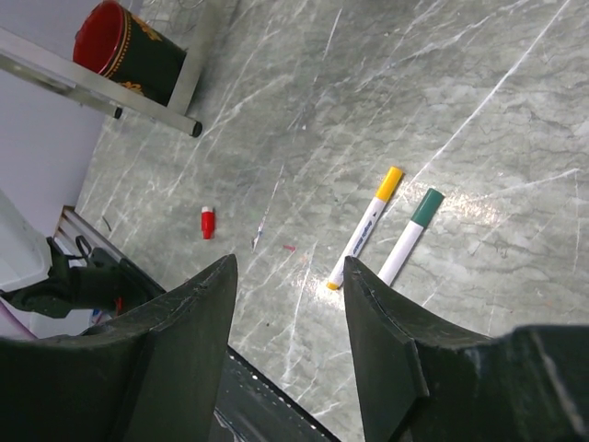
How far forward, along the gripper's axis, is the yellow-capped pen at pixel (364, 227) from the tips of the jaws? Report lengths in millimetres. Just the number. 117
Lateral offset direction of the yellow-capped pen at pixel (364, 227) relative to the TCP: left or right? right
